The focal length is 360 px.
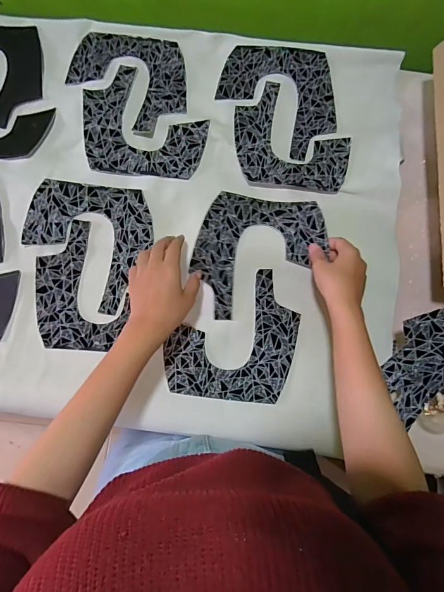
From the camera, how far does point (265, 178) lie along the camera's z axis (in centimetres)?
53.8

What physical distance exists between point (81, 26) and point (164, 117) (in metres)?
0.211

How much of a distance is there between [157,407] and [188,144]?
38.5 centimetres

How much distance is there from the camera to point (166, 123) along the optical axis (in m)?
0.547

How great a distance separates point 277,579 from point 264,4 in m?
0.699

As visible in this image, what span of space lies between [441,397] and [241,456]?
1.121ft

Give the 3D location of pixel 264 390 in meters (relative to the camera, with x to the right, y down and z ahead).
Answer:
(0.058, 0.131, 0.502)

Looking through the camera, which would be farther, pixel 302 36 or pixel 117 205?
pixel 302 36

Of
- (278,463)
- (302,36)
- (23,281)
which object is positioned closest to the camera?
(278,463)

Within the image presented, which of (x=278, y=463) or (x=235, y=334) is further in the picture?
(x=235, y=334)

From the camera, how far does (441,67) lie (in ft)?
1.606

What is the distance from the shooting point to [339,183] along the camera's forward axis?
546 millimetres

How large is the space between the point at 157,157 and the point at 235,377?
340mm

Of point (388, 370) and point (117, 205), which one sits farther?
point (117, 205)

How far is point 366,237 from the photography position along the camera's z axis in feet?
1.740

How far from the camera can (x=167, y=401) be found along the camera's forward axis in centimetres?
49.3

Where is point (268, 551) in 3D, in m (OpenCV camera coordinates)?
(0.024, 0.133, 0.188)

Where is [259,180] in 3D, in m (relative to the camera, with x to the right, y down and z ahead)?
(0.056, -0.171, 0.538)

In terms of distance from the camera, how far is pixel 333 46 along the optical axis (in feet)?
1.899

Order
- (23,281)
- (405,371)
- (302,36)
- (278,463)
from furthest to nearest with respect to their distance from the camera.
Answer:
1. (302,36)
2. (23,281)
3. (405,371)
4. (278,463)

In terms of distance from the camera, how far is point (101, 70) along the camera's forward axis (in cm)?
56.5

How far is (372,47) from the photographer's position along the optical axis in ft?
1.863

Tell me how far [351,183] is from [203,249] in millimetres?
247
